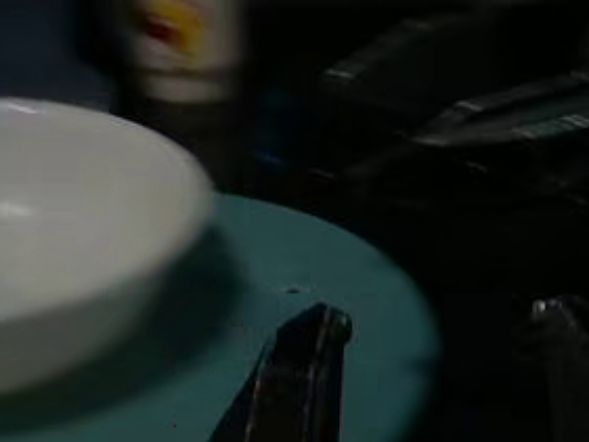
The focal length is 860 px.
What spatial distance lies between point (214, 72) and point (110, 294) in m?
0.343

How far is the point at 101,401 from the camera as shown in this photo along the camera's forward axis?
262mm

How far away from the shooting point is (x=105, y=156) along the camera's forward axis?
340 millimetres

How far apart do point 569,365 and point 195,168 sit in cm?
22.9

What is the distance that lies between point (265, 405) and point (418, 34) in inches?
5.70

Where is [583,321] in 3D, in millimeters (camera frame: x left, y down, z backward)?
(-33, 12, -97)

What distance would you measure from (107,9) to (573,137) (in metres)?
0.466

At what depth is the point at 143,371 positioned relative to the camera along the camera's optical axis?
0.905 feet

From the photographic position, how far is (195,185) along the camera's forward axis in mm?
302

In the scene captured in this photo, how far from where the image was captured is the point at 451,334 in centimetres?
29.9

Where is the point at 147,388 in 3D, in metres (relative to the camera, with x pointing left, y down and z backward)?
(0.044, 0.051, -0.268)

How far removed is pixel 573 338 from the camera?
97 millimetres

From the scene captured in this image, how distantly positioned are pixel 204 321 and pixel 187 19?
28.9 cm

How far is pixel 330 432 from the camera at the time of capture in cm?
8.9

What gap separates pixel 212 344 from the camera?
0.292 m

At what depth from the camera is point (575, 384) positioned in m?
0.095

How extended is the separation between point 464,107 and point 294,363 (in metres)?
0.093

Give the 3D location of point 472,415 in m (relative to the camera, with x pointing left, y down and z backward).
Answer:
(-0.054, 0.059, -0.257)

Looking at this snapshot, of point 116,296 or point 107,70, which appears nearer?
point 116,296
